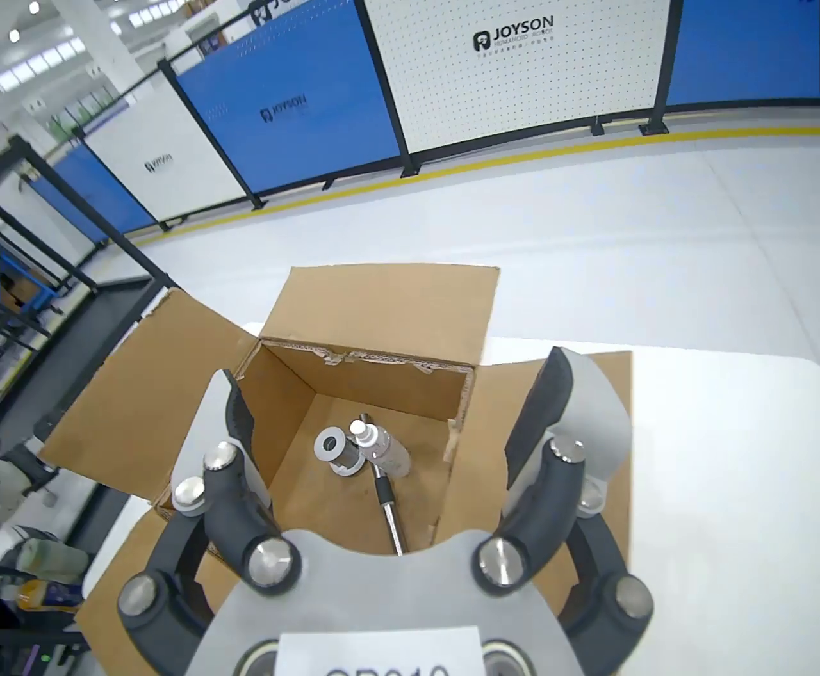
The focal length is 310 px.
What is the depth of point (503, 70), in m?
1.634
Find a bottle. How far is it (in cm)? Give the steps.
Location: (374, 440)
Endpoints: (369, 459), (390, 435)
Span in pixels = sqrt((390 - 369)^2 + (459 - 435)^2) = 32 px
Real span ≈ 3.5 cm
Depth = focal length * real span / span in pixels = 310 * 3.5 / 32 = 33.9 cm
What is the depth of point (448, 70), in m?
1.707
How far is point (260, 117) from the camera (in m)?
2.099
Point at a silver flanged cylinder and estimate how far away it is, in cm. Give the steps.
Location: (334, 447)
Endpoints: (319, 433), (357, 471)
Span in pixels = sqrt((357 - 319)^2 + (471 - 433)^2) = 54 px
Real span ≈ 7.4 cm
Depth = focal length * real span / span in pixels = 310 * 7.4 / 54 = 42.5 cm
